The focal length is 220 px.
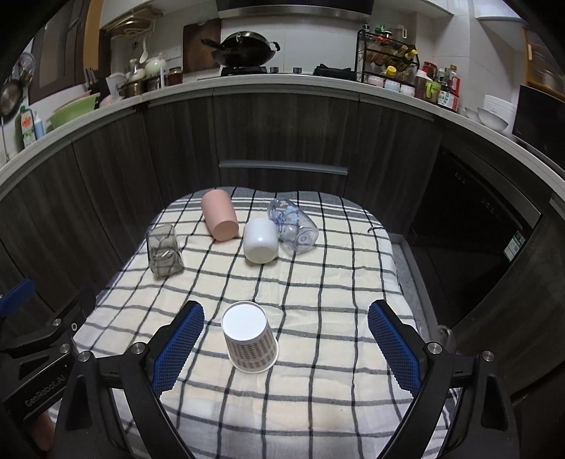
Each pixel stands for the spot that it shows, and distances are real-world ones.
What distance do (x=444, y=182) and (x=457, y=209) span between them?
0.507 ft

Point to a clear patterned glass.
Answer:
(292,226)

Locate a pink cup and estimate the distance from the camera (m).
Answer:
[219,219], 0.425 m

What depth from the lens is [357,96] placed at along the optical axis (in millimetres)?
683

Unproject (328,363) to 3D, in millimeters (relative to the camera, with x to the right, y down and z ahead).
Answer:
(61, 174, 273)

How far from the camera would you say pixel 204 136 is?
0.842 m

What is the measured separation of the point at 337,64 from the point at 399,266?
1.276 meters

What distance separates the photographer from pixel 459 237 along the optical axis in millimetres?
626

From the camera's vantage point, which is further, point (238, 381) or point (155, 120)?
point (155, 120)

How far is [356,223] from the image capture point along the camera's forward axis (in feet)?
1.705

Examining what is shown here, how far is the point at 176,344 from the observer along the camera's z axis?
7.5cm

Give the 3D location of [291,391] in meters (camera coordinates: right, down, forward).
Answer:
(0.007, 0.199, 0.241)

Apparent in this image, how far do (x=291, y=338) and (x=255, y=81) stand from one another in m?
0.845

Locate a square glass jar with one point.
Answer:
[164, 251]

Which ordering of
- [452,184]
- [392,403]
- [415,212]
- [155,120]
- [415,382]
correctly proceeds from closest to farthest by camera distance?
[415,382] < [392,403] < [452,184] < [155,120] < [415,212]

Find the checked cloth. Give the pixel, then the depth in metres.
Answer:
(317, 282), 0.386 metres

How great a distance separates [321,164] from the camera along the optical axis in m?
0.912

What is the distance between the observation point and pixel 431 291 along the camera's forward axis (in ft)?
2.604

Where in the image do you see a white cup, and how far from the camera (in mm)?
(259, 240), 380 mm

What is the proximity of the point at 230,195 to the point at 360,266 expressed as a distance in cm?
40.2

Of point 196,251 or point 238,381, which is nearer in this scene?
point 238,381

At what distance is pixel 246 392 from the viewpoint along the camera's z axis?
0.772ft
